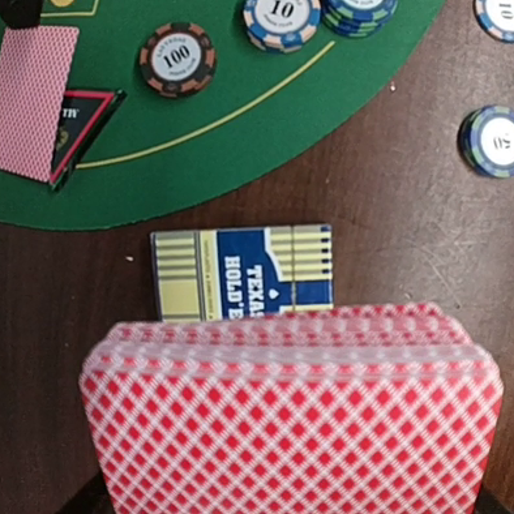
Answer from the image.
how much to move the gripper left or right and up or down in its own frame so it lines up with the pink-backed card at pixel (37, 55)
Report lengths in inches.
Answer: The alignment correction needed for the pink-backed card at pixel (37, 55) in gripper coordinates is 5.7 in to the left and 3.9 in up.
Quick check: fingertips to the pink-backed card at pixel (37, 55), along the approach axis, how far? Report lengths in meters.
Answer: The approach-axis offset between the TCP and the pink-backed card at pixel (37, 55) is 0.172 m.
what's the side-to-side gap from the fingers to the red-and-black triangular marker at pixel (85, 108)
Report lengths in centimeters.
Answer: Laterally, the red-and-black triangular marker at pixel (85, 108) lies away from the gripper tips by 11.0 cm to the left.
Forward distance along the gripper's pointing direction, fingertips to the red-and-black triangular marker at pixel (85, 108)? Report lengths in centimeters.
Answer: Ignoring sideways offset, the red-and-black triangular marker at pixel (85, 108) is ahead of the fingertips along the gripper's pointing direction by 16.4 cm.
